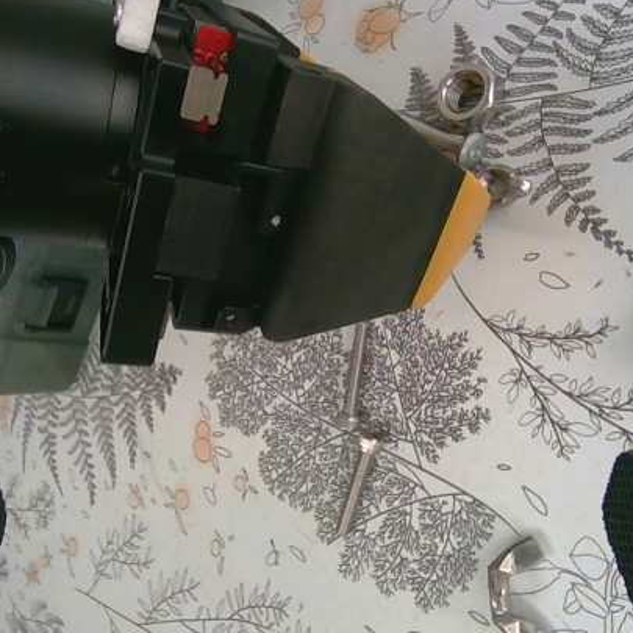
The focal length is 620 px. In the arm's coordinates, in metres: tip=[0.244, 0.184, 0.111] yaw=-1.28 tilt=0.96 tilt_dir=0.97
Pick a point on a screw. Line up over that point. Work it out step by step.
Screw: at (371, 444)
Where the gripper would land: (547, 444)
Gap right in the image ≈ -0.052 m
Gap up in the image ≈ -0.001 m
Image right, in the arm's axes = (cos(yaw), sin(yaw)) = (cos(-1.28), sin(-1.28)) = (0.287, -0.958)
Image up, in the arm's axes = (-sin(yaw), cos(yaw)) = (0.958, 0.287)
Move = gap right × image right + gap up × image up = -0.052 × (0.287, -0.958) + (-0.001) × (0.958, 0.287) = (-0.016, 0.050) m
Target = tip + move = (0.244, 0.184) + (-0.016, 0.050) = (0.228, 0.234) m
Length of the move = √((-0.016)² + 0.050²) = 0.052 m
Lined up already (within 0.02 m)? 0.052 ≥ 0.02, so no
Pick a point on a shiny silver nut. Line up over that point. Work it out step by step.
Shiny silver nut: at (472, 89)
Where the gripper would land: (547, 444)
Gap right in the image ≈ -0.012 m
Gap up in the image ≈ 0.108 m
Image right, in the arm's axes = (cos(yaw), sin(yaw)) = (cos(-1.28), sin(-1.28)) = (0.287, -0.958)
Image up, in the arm's axes = (-sin(yaw), cos(yaw)) = (0.958, 0.287)
Move = gap right × image right + gap up × image up = -0.012 × (0.287, -0.958) + 0.108 × (0.958, 0.287) = (0.100, 0.042) m
Target = tip + move = (0.244, 0.184) + (0.100, 0.042) = (0.344, 0.226) m
Length of the move = √(0.100² + 0.042²) = 0.108 m
Lined up already (within 0.02 m)? 0.108 ≥ 0.02, so no
